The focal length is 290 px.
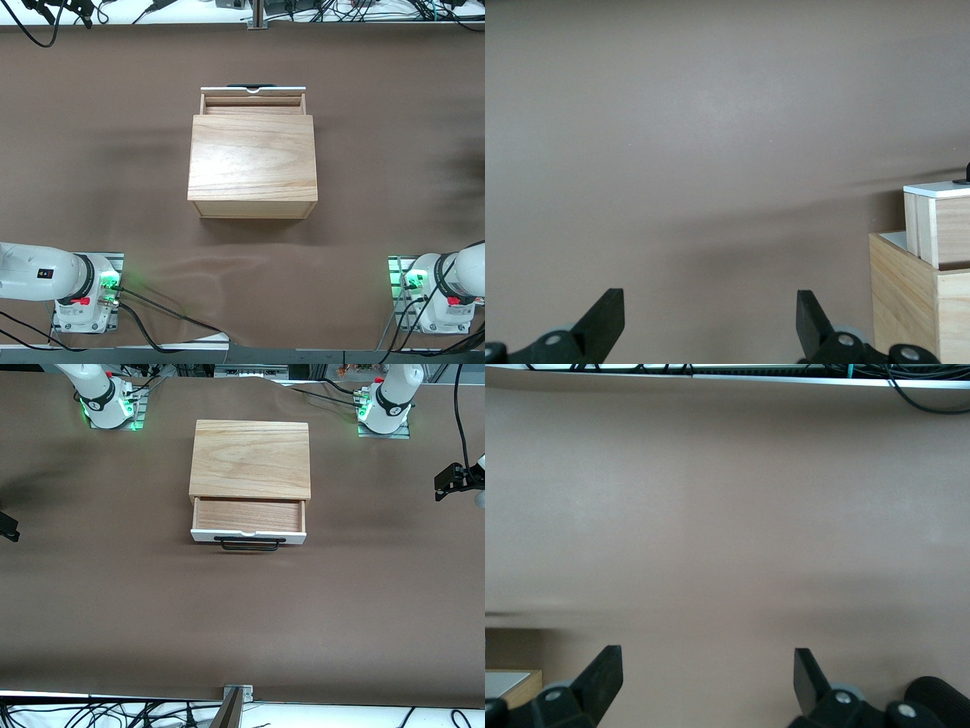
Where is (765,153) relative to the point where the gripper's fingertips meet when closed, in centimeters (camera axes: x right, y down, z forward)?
(8.0, -12.3, 40.4)

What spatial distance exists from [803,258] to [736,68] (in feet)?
1.29

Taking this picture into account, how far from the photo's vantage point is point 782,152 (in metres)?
0.57

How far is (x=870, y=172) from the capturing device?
569mm

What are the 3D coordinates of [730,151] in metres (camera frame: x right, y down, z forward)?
(0.001, -0.066, 0.569)

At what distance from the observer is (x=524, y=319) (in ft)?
2.06

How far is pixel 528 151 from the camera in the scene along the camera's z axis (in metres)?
0.58

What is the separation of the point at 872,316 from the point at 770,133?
16.95 inches

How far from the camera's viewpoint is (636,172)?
0.58 m

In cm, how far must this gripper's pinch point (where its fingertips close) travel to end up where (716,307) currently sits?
48.9

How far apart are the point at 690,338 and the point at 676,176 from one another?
349 millimetres

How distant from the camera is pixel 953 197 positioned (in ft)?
1.28

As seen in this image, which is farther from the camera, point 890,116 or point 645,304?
point 645,304

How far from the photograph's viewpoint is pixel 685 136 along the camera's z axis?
568mm

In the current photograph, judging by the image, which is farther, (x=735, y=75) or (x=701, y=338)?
(x=701, y=338)

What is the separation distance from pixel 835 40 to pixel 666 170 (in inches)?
15.71

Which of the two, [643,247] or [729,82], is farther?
[643,247]

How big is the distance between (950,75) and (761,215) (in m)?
0.44

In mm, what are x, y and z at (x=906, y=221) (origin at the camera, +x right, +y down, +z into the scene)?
(285, 59, 470)

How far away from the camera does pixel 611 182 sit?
58.4 centimetres

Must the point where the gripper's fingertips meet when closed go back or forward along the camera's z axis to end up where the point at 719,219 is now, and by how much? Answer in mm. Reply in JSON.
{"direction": "forward", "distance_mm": 424}

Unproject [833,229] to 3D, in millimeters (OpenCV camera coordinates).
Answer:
(206, 88, 586)

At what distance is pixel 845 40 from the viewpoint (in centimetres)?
53.7

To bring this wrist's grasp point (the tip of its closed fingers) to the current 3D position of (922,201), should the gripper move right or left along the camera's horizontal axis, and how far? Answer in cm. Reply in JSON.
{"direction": "right", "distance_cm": 29.0}

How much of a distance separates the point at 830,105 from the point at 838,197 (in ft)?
0.58
